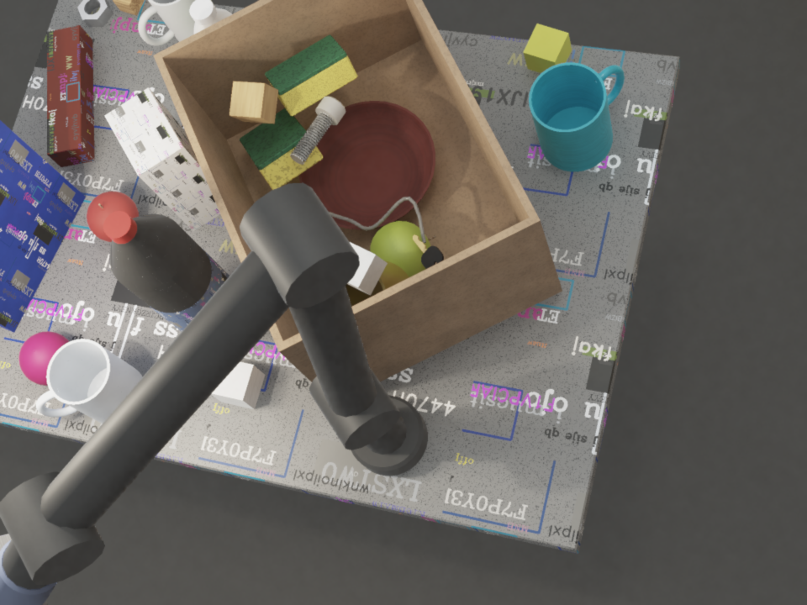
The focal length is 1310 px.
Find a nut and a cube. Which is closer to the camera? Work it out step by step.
Nut: at (96, 18), depth ≈ 178.7 cm
Cube: at (253, 102), depth ≈ 148.9 cm
Depths: 148.9 < 178.7
Closer: cube
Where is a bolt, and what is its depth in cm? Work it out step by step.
Position in the image: (324, 118)
Endpoints: (295, 160), (337, 100)
Apparent size = √((337 − 295)² + (160 − 100)²) = 73 px
True size ≈ 8.8 cm
Distance from the camera = focal length × true size ÷ apparent size = 1310 × 8.8 ÷ 73 = 157.9 cm
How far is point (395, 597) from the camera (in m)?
2.211
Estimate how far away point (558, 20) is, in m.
2.496
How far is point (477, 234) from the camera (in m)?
1.581
